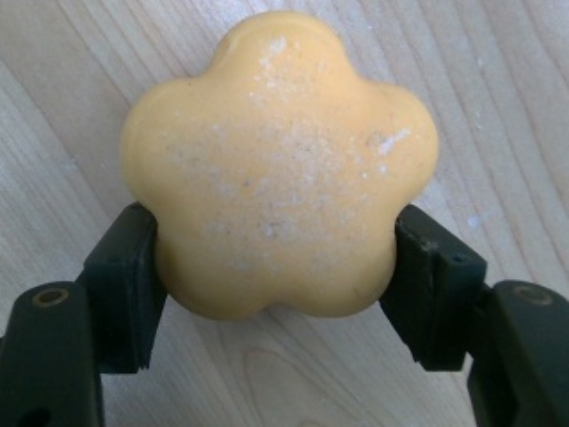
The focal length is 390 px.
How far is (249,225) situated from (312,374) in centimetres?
6.7

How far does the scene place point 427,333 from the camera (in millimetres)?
75

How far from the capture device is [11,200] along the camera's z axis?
9.5 cm

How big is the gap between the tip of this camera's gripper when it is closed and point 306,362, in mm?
39

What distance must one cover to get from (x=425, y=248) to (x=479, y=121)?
57 mm

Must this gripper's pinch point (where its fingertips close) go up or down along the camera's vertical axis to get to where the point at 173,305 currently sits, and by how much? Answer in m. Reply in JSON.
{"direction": "down", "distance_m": 0.019}

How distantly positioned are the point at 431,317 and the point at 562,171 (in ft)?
0.252

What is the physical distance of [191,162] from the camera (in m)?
0.068

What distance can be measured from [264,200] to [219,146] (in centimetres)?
1.2

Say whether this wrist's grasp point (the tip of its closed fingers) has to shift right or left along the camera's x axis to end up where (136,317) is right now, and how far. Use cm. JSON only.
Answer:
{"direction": "left", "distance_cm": 2.4}

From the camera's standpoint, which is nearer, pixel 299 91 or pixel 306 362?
pixel 299 91

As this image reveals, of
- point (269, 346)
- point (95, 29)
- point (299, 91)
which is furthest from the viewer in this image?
point (269, 346)

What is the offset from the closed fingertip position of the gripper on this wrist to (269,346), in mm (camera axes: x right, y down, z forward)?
(-2, 32, 1)

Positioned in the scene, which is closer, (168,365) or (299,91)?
(299,91)

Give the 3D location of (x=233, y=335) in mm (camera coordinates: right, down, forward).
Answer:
(-15, 35, 111)

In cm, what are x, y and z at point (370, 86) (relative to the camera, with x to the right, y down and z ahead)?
(1.6, -2.4, 7.6)

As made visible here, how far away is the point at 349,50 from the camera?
0.104 metres

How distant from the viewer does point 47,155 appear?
95mm

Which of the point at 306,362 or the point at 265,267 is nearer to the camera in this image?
the point at 265,267

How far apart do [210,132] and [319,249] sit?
1.17 inches

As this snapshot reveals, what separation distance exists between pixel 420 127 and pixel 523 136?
57 mm

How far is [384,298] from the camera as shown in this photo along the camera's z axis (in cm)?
9.1

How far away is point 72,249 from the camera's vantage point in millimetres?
100

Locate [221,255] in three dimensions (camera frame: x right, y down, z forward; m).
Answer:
(-0.012, 0.008, 0.072)

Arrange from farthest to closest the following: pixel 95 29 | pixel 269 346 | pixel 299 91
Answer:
pixel 269 346
pixel 95 29
pixel 299 91

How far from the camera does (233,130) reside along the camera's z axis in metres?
0.067

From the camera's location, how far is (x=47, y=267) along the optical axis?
0.326 ft
